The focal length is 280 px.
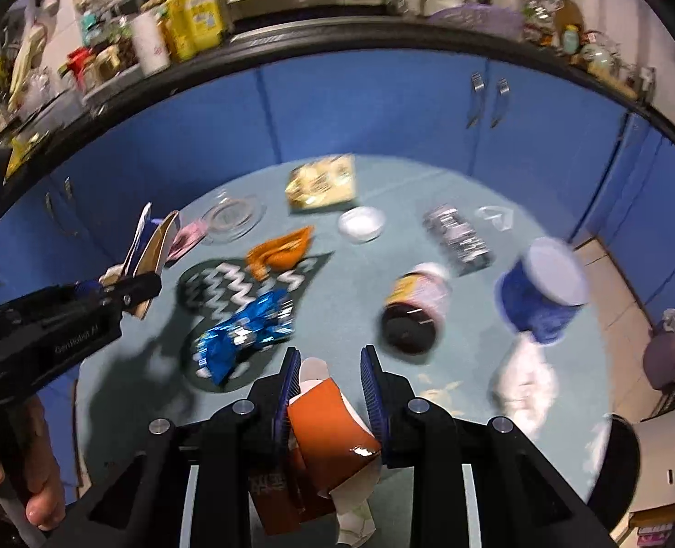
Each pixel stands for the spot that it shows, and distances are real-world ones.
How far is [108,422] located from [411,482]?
10.10 inches

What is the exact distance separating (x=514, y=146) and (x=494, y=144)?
67 millimetres

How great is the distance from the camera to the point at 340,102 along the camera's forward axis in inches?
13.63

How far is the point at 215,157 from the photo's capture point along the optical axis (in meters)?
0.36

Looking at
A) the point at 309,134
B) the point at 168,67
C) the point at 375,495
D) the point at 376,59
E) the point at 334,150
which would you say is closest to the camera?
the point at 375,495

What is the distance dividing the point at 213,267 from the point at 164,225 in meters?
0.10

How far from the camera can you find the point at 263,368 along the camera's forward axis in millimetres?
197

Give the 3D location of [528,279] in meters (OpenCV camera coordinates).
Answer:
(0.141, 0.003, 0.174)

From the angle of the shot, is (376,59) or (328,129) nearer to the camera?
(376,59)

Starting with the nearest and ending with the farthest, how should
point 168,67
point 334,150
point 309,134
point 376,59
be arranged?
point 168,67 < point 376,59 < point 309,134 < point 334,150

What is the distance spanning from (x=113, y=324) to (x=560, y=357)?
30.0 cm

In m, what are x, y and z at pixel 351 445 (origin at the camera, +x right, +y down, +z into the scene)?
(0.004, 0.048, 0.068)

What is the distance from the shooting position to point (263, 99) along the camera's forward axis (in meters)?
0.31

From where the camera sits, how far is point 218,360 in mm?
181

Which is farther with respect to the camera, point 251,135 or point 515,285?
point 251,135

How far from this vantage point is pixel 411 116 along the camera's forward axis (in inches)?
15.26

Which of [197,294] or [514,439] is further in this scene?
[197,294]

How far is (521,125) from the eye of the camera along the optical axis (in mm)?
429

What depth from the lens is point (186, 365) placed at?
0.20 metres

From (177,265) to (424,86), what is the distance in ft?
1.39

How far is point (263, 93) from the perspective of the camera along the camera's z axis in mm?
308

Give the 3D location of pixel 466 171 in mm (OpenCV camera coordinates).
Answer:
(264, -209, 503)

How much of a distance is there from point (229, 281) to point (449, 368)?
205 millimetres
